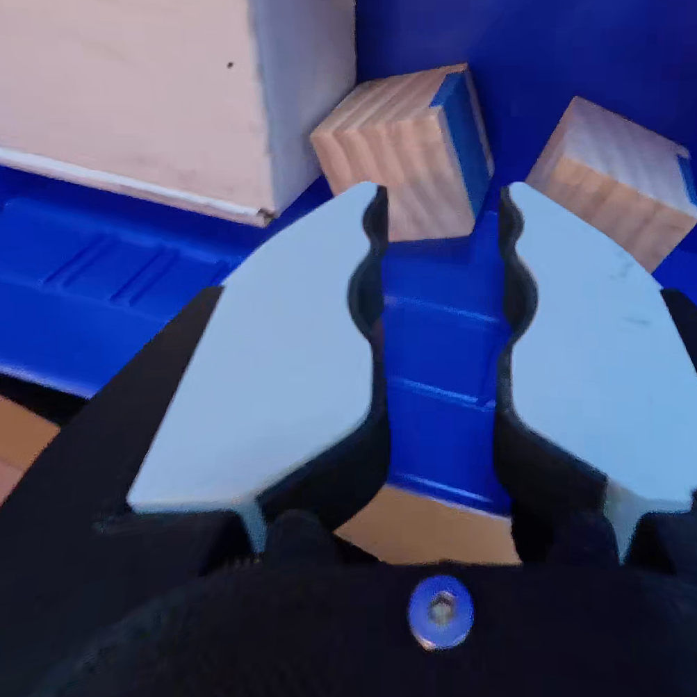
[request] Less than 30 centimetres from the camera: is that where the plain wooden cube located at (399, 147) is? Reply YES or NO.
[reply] YES
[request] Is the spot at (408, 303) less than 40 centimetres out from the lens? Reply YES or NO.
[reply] YES
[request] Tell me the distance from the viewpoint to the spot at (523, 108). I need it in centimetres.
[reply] 15.7
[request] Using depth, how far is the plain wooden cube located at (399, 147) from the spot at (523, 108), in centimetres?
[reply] 4.7
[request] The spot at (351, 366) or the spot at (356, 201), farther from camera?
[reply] spot at (356, 201)
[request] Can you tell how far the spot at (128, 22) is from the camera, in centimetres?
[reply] 13.0
